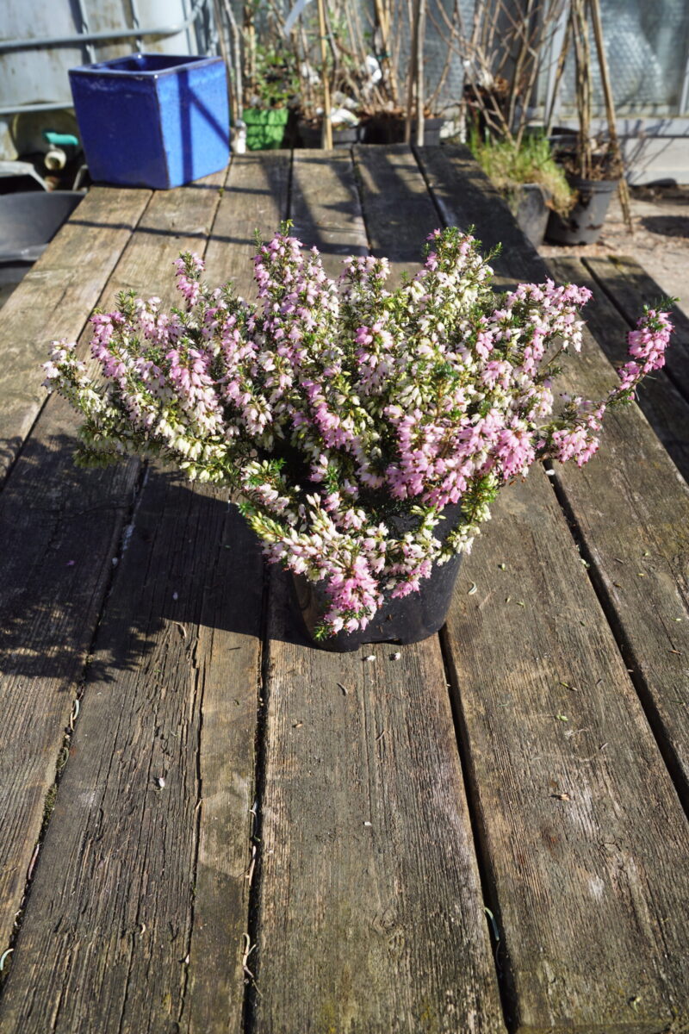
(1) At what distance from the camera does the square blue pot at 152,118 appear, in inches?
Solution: 80.1in
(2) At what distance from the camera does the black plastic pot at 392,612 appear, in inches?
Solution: 41.6in
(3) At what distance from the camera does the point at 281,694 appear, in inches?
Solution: 41.5in
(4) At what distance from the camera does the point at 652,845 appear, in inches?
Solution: 36.9in
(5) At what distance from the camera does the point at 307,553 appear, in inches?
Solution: 35.2in
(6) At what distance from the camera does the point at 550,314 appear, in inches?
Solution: 39.7in
